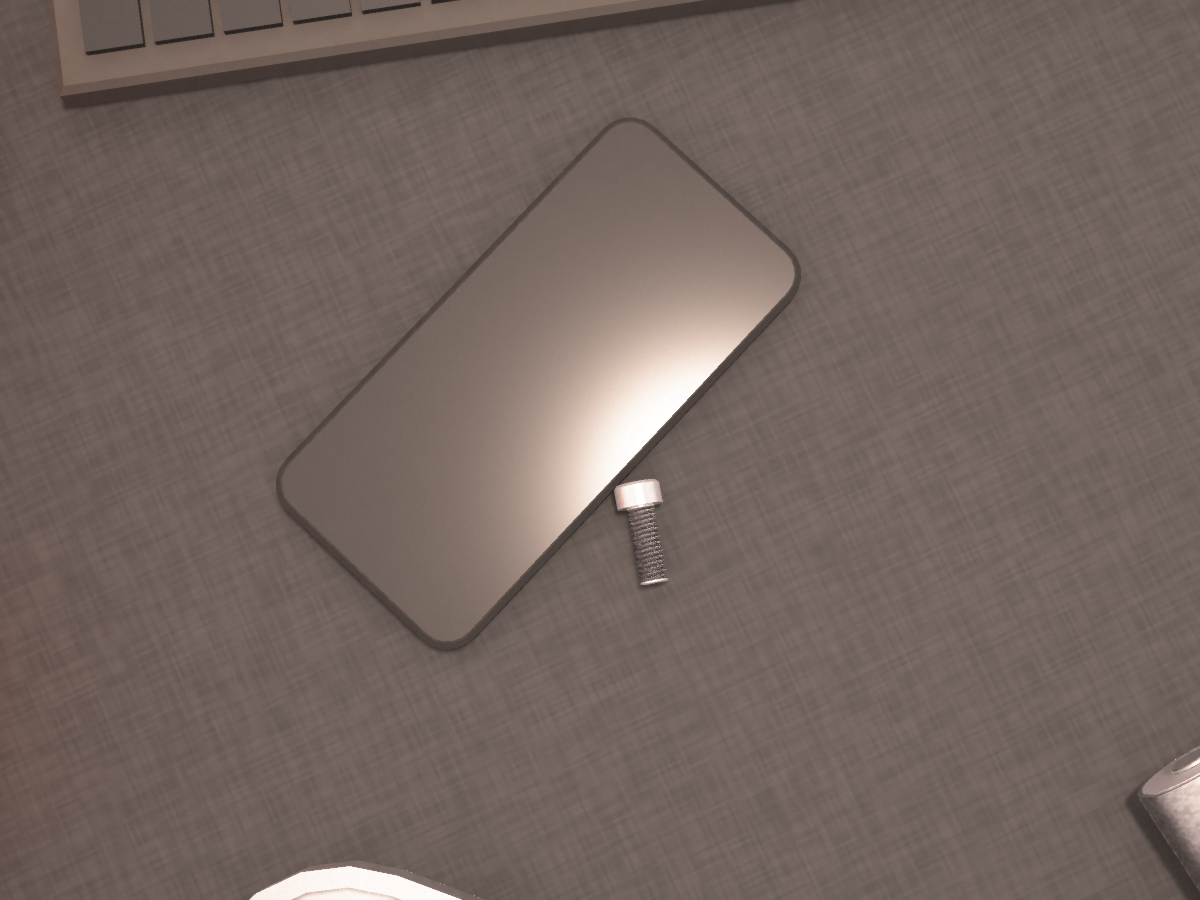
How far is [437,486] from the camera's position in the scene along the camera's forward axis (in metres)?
0.489

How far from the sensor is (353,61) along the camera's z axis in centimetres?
50.6

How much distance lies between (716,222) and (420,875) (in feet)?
0.633

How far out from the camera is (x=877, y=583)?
1.619 ft

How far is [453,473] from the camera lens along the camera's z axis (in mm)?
489

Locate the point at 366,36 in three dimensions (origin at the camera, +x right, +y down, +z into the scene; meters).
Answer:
(-0.064, -0.113, 0.498)

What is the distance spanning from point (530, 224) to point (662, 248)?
0.120 ft

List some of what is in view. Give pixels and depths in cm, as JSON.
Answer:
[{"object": "bolt", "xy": [643, 525], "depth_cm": 48.6}]

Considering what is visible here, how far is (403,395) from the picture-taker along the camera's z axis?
492mm

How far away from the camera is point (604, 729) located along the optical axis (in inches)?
19.26

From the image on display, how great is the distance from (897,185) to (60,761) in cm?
27.7

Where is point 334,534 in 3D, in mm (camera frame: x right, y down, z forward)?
(-71, 23, 487)

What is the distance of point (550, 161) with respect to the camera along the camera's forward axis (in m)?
0.508

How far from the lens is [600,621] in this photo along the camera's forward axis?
49.3 cm

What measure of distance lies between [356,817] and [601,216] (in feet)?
0.574
